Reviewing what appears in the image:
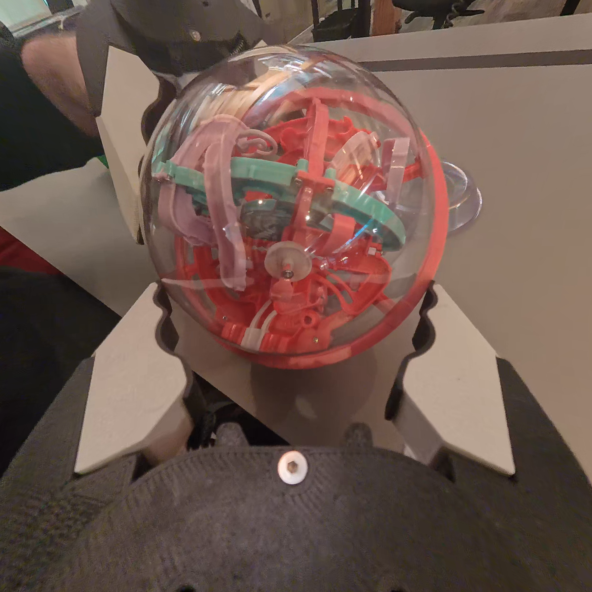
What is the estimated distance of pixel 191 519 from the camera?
0.043 meters

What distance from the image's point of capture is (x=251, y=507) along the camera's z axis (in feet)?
0.144

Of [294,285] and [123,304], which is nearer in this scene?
[294,285]

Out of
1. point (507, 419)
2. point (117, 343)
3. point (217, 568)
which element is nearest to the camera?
point (217, 568)

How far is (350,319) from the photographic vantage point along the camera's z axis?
10.6cm

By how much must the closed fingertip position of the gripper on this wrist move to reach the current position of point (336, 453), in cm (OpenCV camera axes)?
(0.8, 4.8, -10.1)

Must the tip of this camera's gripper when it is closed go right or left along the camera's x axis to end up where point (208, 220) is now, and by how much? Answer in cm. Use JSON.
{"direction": "left", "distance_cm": 3.6}

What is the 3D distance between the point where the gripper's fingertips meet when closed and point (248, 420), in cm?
11.0

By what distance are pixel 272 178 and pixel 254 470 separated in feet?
0.290

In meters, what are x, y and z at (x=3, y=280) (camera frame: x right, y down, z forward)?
(-0.319, -0.017, 0.271)

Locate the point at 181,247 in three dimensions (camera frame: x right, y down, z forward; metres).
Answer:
(-0.049, -0.021, 0.107)

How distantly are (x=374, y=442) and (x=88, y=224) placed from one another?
460 millimetres

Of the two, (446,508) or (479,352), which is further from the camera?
(479,352)

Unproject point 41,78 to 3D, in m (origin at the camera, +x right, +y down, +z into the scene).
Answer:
(-0.195, -0.166, 0.190)

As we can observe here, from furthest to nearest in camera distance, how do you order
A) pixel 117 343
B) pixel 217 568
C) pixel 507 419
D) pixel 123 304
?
pixel 123 304, pixel 117 343, pixel 507 419, pixel 217 568

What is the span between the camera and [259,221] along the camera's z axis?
97 millimetres

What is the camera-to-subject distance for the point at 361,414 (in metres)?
0.162

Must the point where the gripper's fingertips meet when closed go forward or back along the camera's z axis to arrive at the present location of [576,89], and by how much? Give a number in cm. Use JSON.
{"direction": "forward", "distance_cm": 14.5}

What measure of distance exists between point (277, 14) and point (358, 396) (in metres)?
4.249

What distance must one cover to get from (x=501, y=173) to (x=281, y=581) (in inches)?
13.49

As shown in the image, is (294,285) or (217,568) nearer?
(217,568)

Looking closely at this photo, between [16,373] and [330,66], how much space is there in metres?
0.278

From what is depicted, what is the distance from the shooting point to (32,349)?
0.202 metres

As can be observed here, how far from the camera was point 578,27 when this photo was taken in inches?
14.86

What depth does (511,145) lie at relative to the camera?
26.9 cm

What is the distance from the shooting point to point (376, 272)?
102 millimetres

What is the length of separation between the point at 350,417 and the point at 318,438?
0.97 inches
